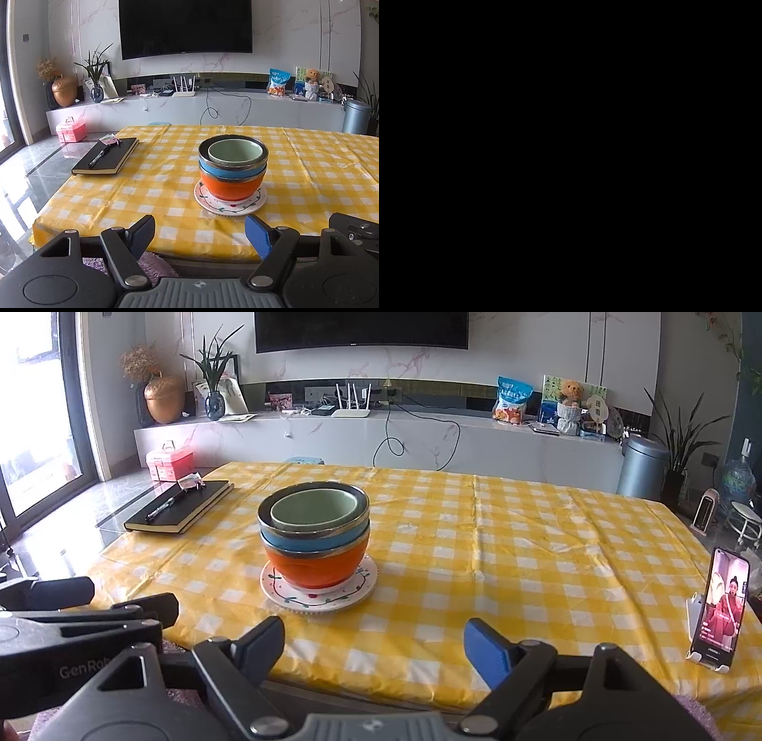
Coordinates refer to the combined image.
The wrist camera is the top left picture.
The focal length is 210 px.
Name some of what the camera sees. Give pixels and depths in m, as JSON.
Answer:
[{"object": "desk", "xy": [328, 160], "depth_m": 0.509}]

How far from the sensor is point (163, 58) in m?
1.79

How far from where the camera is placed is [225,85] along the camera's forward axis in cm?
183.7

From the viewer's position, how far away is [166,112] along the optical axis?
5.793 ft

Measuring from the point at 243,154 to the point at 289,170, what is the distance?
177 mm

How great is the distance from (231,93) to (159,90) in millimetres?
652

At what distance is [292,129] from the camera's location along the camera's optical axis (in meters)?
0.72

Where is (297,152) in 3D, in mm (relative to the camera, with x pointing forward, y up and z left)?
(555, 7, -308)

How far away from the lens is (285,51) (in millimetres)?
1574

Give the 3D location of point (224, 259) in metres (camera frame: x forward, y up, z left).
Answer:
(0.290, -0.157, -0.051)

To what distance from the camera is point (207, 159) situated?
0.33 metres

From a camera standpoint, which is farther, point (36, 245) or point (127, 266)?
point (36, 245)

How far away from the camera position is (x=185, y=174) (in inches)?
19.27

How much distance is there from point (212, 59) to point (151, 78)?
0.60m

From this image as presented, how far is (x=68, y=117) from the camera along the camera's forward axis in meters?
1.94

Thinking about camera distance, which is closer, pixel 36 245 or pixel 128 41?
pixel 36 245

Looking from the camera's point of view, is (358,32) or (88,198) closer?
(88,198)

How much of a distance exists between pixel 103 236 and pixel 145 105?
177.4 cm
